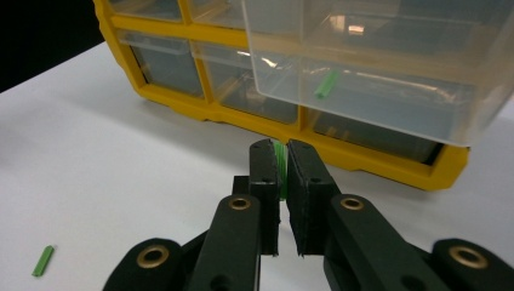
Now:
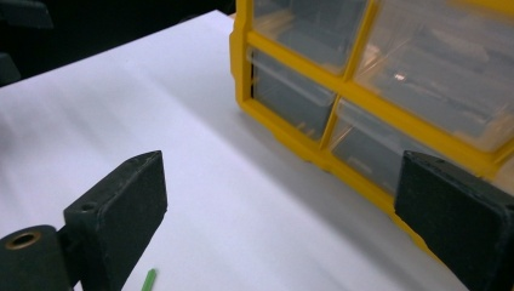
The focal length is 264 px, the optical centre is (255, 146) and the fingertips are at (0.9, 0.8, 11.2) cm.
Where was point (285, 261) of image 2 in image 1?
[183, 203]
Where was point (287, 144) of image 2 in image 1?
[186, 112]
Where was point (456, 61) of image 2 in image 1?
out of view
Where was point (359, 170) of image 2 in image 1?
[253, 111]
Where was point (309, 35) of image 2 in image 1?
out of view
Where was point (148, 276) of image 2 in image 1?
[44, 252]
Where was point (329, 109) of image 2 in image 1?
[190, 56]
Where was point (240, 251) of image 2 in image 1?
[139, 207]
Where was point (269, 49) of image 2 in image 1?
[131, 24]
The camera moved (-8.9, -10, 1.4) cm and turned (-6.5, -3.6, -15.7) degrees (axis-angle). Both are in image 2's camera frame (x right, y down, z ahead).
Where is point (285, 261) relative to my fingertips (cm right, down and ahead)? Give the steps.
Match in image 1: (183, 203)
Lens distortion: small
Corrected for the turn = (183, 203) rotated by (6.5, 3.6, 15.7) degrees = (193, 153)
Disparity in y = 153 - 261 = -108 px
Pixels from centre = 153 - 146 = 7 px
Depth = (focal length * move down - pixels from centre * move ahead) / disparity = (264 * (-10) - 7 * 1.4) / (-108) = (-2640 - 9.8) / (-108) = -2649.8 / (-108) = 24.5 cm
Right of the camera = (x - centre x) * depth / focal length = (285 - 255) * 24.5 / 264 = 2.8 cm
Down from the camera = (y - centre y) * depth / focal length = (261 - 146) * 24.5 / 264 = 10.7 cm
Offset = (right, down, depth) - fingertips = (2.8, 10.7, 24.5) - (0.9, 0.8, 11.2) = (1.9, 9.9, 13.3) cm
Would the fingertips close on that exact spot? no
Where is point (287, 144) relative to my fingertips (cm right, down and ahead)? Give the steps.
Match in image 1: (186, 112)
Lens distortion: small
Corrected for the turn = (186, 112) rotated by (6.5, 3.6, 15.7) degrees = (218, 66)
Disparity in y = 66 - 144 = -78 px
Pixels from centre = 66 - 146 = -80 px
Depth = (focal length * move down - pixels from centre * move ahead) / disparity = (264 * (-10) - (-80) * 1.4) / (-78) = (-2640 - (-112)) / (-78) = -2528 / (-78) = 32.4 cm
Right of the camera = (x - centre x) * depth / focal length = (287 - 255) * 32.4 / 264 = 3.9 cm
Down from the camera = (y - centre y) * depth / focal length = (144 - 146) * 32.4 / 264 = -0.2 cm
Offset = (right, down, depth) - fingertips = (3.9, -0.2, 32.4) - (0.9, 0.8, 11.2) = (3.0, -1.0, 21.2) cm
Would the fingertips close on that exact spot? no
